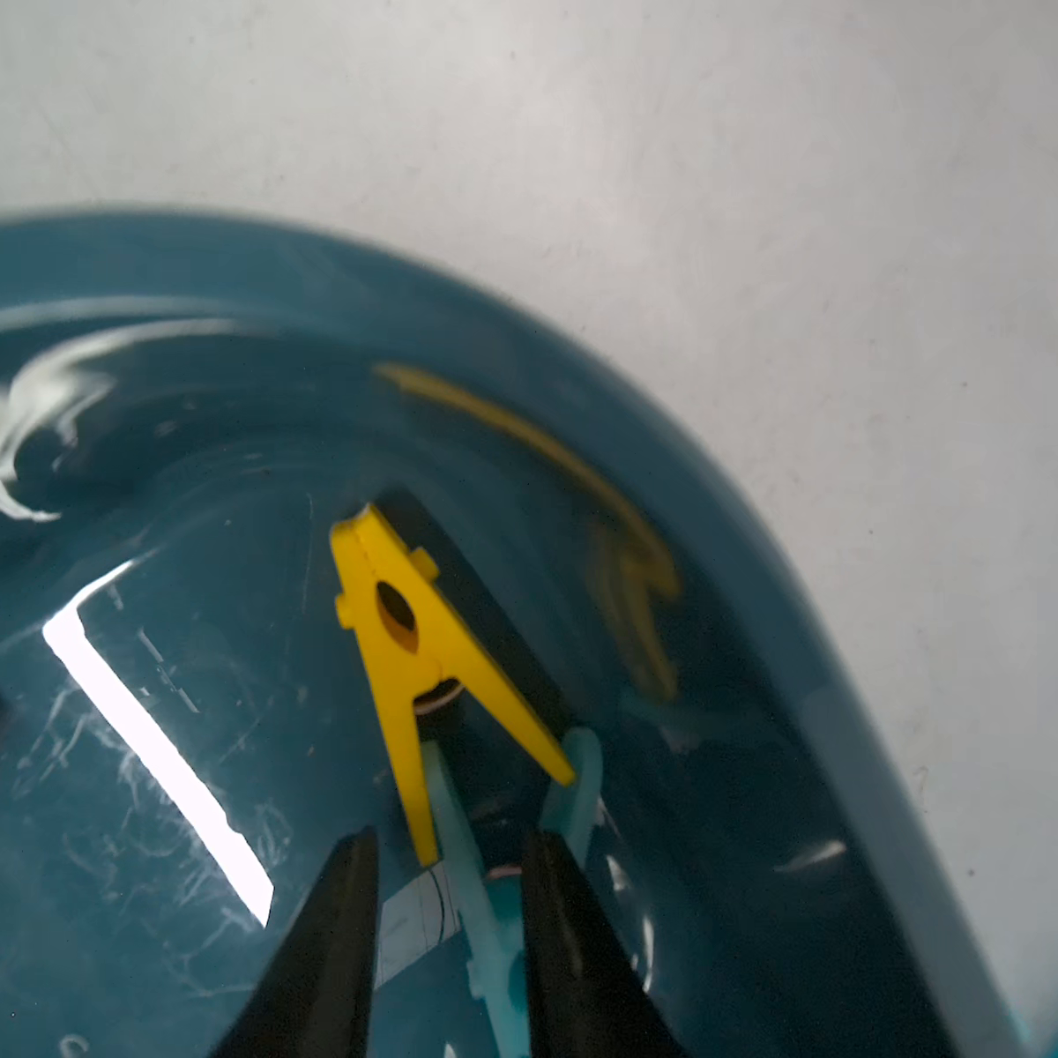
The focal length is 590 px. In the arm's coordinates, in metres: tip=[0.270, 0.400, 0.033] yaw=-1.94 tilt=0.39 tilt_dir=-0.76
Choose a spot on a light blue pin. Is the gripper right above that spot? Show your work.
Light blue pin: pixel (488, 927)
Where the gripper would land: (453, 837)
Error right in the image ~ 0.005 m
Error up in the image ~ -0.014 m
Image right, in the arm's axes = (cos(yaw), sin(yaw)) = (cos(-1.94), sin(-1.94)) = (-0.361, -0.933)
Image up, in the arm's axes = (-sin(yaw), cos(yaw)) = (0.933, -0.361)
Move = error right * image right + error up * image up = 0.005 * (-0.361, -0.933) + (-0.014) * (0.933, -0.361) = (-0.015, 0.000) m
Target = tip + move = (0.270, 0.400) + (-0.015, 0.000) = (0.255, 0.400) m
Length of the move = sqrt((-0.015)**2 + 0.000**2) = 0.015 m
Lined up (within 0.02 m)? 0.015 < 0.02, so yes
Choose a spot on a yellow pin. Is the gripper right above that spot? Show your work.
Yellow pin: pixel (414, 655)
Where the gripper would land: (453, 837)
Error right in the image ~ -0.007 m
Error up in the image ~ 0.031 m
Image right, in the arm's axes = (cos(yaw), sin(yaw)) = (cos(-1.94), sin(-1.94)) = (-0.361, -0.933)
Image up, in the arm's axes = (-sin(yaw), cos(yaw)) = (0.933, -0.361)
Move = error right * image right + error up * image up = -0.007 * (-0.361, -0.933) + 0.031 * (0.933, -0.361) = (0.031, -0.005) m
Target = tip + move = (0.270, 0.400) + (0.031, -0.005) = (0.301, 0.395) m
Length of the move = sqrt(0.031**2 + (-0.005)**2) = 0.031 m
Lined up (within 0.02 m)? 0.031 >= 0.02, so no
